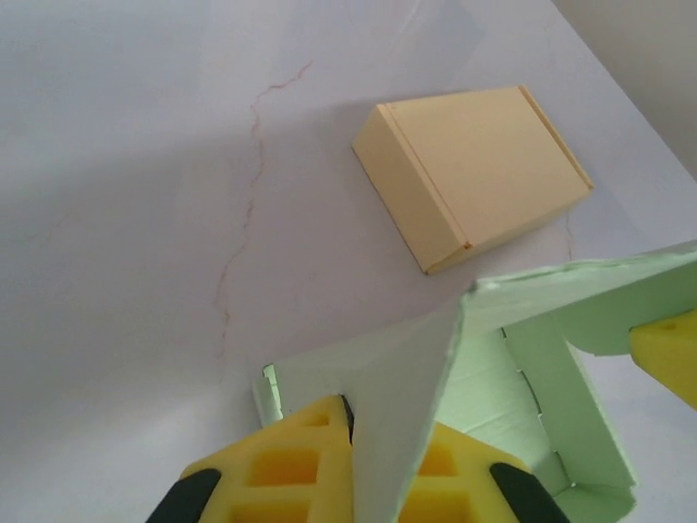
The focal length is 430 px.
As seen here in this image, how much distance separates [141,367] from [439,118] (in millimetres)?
222

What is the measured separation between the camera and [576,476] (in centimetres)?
23.8

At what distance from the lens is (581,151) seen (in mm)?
414

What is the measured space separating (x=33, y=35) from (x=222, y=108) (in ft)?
0.331

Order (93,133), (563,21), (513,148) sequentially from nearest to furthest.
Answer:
(93,133) < (513,148) < (563,21)

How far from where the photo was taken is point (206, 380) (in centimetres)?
19.3

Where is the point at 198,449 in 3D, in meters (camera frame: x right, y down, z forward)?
(-0.064, 0.080, 0.181)

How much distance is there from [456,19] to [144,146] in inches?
13.40

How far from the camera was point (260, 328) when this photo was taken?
213 mm

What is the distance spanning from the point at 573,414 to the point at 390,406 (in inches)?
8.27

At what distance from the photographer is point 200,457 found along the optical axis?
180 mm

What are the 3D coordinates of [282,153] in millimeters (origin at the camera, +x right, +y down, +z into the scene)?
(-41, -66, 263)

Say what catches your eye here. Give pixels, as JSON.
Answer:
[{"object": "panel", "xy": [588, 289]}]

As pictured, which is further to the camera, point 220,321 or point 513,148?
point 513,148

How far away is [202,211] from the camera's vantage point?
0.225m

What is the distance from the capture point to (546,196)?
288 mm

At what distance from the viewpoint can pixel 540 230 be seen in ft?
1.107

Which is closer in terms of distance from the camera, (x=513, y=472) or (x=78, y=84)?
(x=513, y=472)
